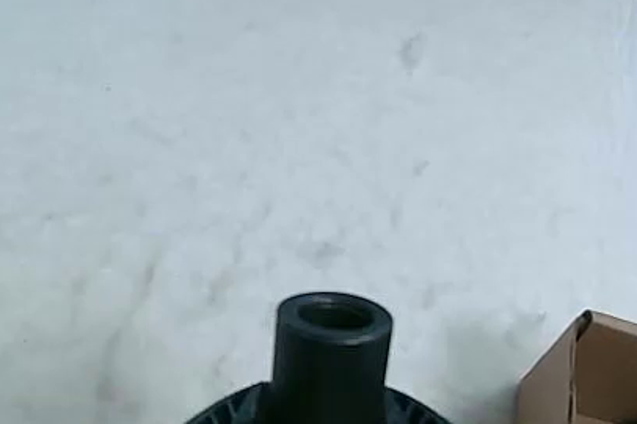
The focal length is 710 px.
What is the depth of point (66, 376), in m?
0.224
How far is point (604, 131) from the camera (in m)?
0.347
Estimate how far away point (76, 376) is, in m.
0.225
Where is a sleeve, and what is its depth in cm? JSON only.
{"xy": [333, 371], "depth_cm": 11.2}
